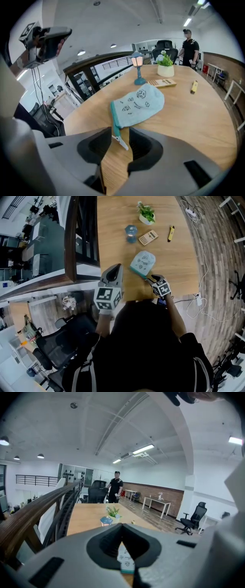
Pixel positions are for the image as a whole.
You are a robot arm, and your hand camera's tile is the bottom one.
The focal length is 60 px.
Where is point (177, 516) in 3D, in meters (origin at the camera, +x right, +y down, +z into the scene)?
(2.468, 1.164, 2.083)

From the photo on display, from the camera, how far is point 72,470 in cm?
423.8

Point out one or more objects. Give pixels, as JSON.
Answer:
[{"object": "pouch", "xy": [127, 560]}]

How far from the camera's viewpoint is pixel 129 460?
4.635 metres

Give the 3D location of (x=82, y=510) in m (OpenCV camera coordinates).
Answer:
(-0.500, 0.250, 0.663)

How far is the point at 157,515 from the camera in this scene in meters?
2.483

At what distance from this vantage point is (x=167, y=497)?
2764 millimetres

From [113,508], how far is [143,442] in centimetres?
325.5

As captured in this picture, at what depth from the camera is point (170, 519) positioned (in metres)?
2.165

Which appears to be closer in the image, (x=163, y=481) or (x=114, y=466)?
(x=163, y=481)

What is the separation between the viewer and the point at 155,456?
10.328ft

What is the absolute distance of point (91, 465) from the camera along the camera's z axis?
4528 mm

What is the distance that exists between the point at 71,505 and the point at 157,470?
4033 millimetres

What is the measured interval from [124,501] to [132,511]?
1.435m

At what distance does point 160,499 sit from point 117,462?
174.06 inches

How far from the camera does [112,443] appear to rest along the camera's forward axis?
10.289ft

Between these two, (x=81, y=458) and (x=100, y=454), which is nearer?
(x=81, y=458)

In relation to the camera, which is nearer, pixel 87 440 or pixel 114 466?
pixel 87 440
